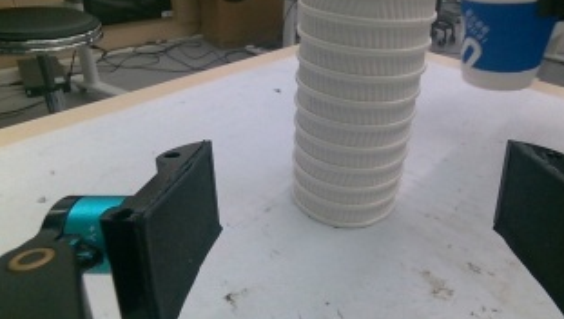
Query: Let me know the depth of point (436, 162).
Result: 33.4 cm
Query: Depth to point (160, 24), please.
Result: 266.8 cm
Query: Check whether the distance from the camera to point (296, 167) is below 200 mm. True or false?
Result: false
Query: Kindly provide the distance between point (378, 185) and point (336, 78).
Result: 7.5 cm
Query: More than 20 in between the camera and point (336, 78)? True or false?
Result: false
